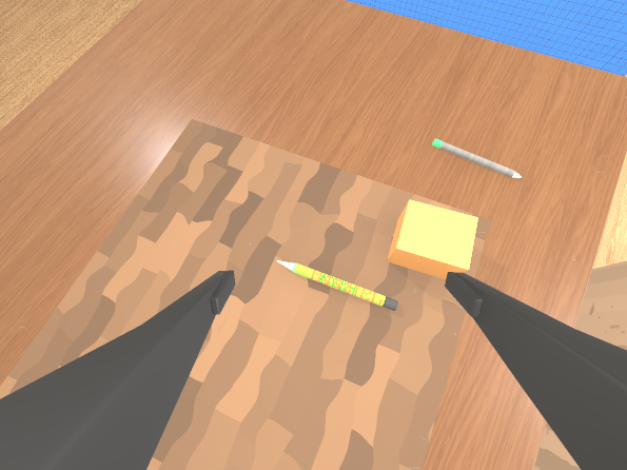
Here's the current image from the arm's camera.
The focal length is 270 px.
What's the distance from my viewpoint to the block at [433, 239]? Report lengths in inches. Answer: 9.4
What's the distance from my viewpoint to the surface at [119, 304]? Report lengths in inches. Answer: 11.4
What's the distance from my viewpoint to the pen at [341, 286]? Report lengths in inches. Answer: 10.5
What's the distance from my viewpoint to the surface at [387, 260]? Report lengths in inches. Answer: 11.0
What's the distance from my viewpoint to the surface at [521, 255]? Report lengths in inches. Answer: 10.9
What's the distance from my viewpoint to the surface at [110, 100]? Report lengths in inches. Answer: 15.8
